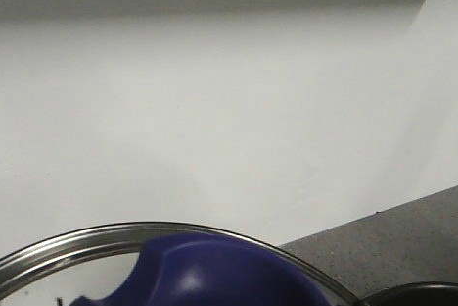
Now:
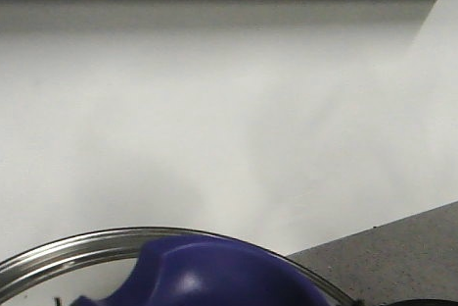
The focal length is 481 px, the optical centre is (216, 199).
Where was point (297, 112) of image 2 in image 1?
[296, 99]
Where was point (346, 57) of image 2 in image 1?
[345, 41]
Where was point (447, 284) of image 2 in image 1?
[451, 269]
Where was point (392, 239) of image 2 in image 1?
[395, 224]
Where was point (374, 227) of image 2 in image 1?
[376, 212]
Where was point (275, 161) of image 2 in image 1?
[274, 149]
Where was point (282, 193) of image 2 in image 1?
[282, 181]
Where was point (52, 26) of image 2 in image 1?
[42, 19]
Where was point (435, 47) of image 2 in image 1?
[435, 29]
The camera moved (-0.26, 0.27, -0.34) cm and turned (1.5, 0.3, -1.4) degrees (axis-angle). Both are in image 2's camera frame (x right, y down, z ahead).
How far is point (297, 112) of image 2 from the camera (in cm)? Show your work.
Same point in image 1: (296, 99)
Lens distortion: small
Without the rotation = (296, 99) rotated by (-1.5, -0.3, 1.4) degrees = (295, 114)
Disparity in x = 295 - 297 = -2 px, too small to triangulate
Depth by eye ≈ 43.1 cm
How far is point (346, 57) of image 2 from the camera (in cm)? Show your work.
Same point in image 1: (345, 41)
Lens distortion: small
Without the rotation = (345, 41) rotated by (-1.5, -0.3, 1.4) degrees = (345, 58)
Disparity in x = 345 - 346 = -1 px, too small to triangulate
Depth by eye ≈ 42.7 cm
